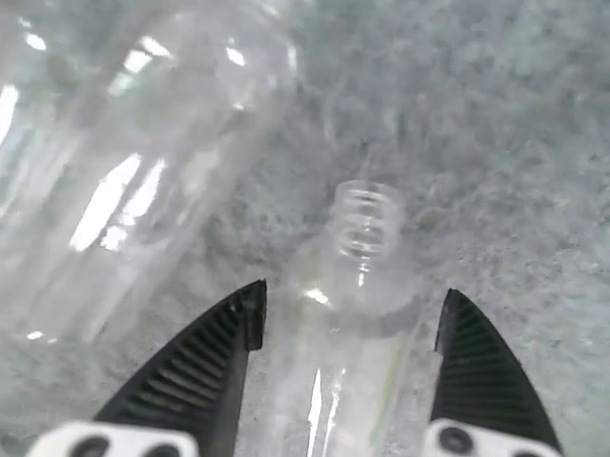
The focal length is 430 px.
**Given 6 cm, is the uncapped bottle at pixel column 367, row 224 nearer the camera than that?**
no

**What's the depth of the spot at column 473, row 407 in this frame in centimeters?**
Seen from the camera, the spot at column 473, row 407 lies at a depth of 8.5 cm.

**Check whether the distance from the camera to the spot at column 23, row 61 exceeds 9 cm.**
yes

